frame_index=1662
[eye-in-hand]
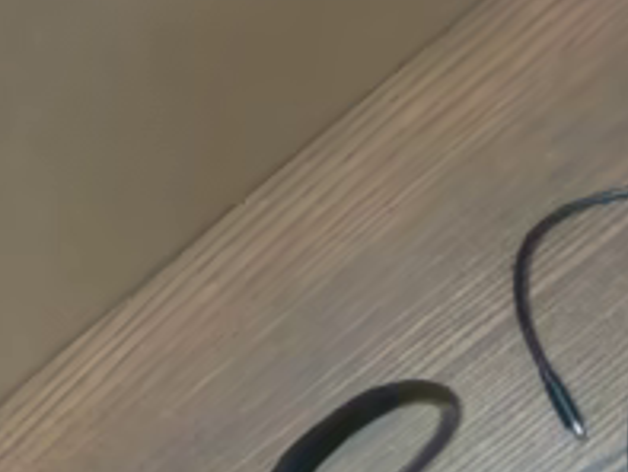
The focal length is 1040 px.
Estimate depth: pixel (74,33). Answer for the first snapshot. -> Around 50.4 cm
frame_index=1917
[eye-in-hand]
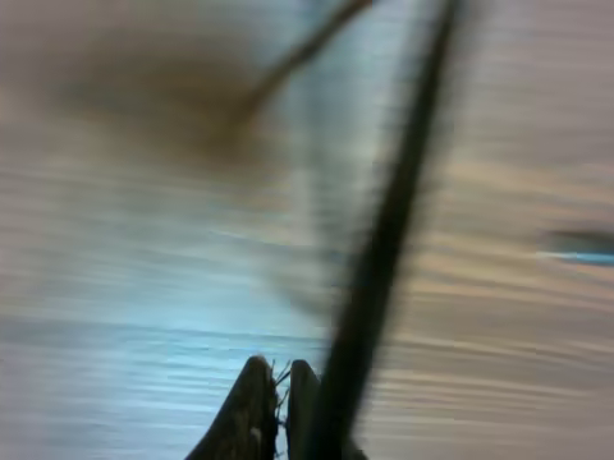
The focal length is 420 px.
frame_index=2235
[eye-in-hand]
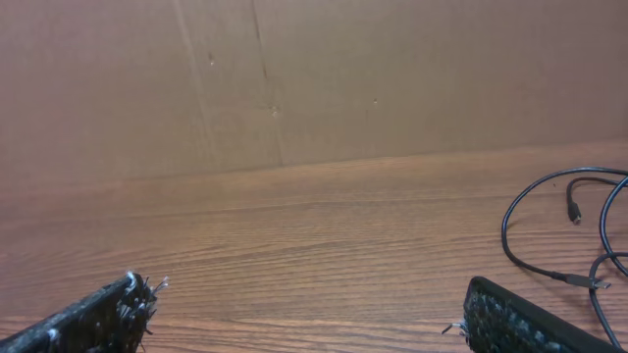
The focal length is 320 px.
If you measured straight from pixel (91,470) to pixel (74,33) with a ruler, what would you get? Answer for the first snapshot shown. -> Around 24.7 cm
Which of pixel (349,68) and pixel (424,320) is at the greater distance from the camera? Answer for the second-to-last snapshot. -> Pixel (424,320)
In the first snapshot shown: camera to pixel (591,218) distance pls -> Around 54.5 cm
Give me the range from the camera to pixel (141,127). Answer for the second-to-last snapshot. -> Around 11.3 cm
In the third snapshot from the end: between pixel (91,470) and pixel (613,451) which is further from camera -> Pixel (91,470)
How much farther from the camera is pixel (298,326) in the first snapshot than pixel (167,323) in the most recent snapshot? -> 25.2 cm
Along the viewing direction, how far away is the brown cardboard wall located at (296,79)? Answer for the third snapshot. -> Around 58.5 cm
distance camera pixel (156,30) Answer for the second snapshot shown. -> Around 10.5 cm
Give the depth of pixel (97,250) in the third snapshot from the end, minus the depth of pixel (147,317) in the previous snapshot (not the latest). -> 46.7 cm
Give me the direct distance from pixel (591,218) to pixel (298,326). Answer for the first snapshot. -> Around 16.5 cm
